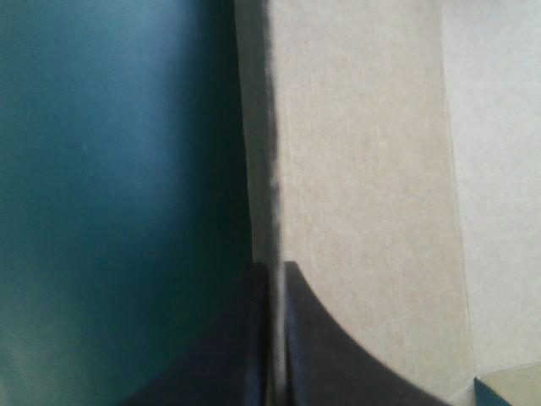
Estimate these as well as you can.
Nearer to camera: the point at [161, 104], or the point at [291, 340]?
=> The point at [291, 340].
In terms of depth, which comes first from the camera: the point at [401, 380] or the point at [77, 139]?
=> The point at [401, 380].
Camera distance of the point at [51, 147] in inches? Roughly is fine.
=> Roughly 9 in.
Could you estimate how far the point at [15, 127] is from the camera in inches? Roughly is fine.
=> Roughly 9 in.
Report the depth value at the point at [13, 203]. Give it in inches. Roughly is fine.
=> Roughly 9 in.
